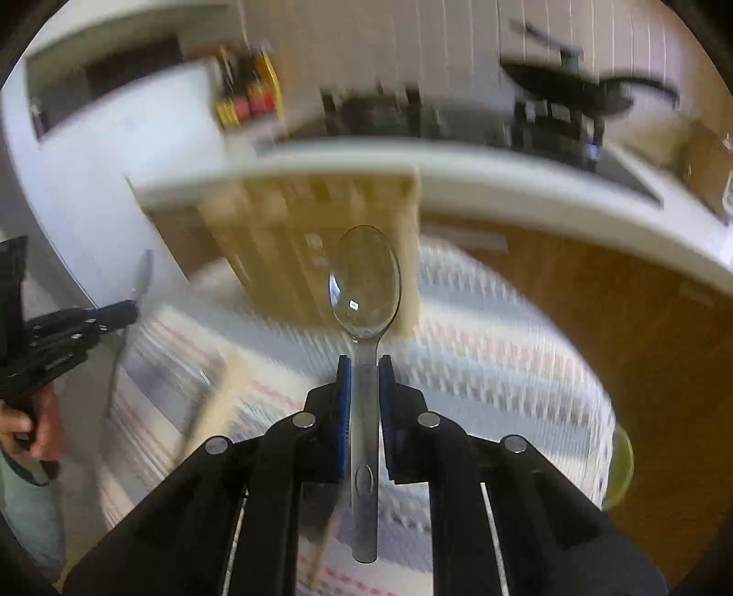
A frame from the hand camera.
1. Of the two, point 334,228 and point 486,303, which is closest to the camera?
point 334,228
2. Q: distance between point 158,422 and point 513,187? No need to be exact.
~49 cm
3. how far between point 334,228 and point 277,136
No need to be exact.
~43 cm
